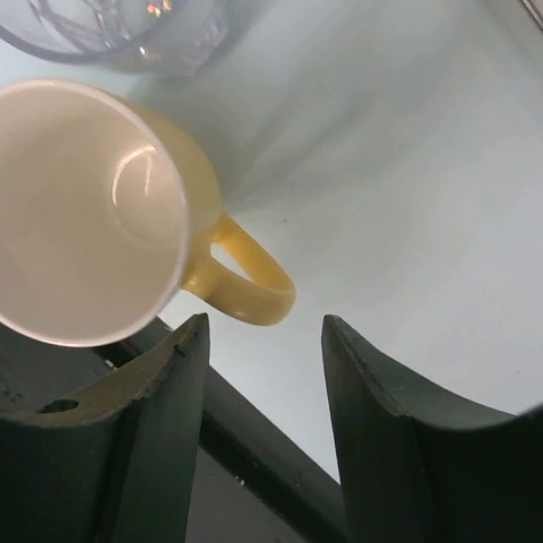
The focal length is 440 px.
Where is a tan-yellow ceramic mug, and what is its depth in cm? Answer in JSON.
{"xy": [60, 209], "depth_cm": 18.7}
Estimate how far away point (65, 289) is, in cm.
16.1
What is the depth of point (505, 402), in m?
0.245
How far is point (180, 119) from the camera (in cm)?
22.1
